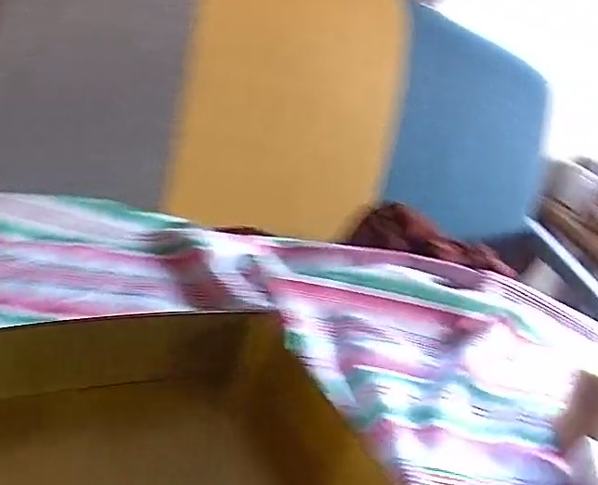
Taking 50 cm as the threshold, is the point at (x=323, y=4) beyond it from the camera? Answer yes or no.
yes
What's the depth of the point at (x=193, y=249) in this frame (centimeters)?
roughly 49.3 cm
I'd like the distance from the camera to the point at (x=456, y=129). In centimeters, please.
roughly 107.4 cm
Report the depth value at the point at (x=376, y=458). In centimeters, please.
roughly 26.7 cm
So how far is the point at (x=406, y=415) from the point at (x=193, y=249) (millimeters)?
roughly 229 mm
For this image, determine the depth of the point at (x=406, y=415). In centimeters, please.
roughly 38.5 cm
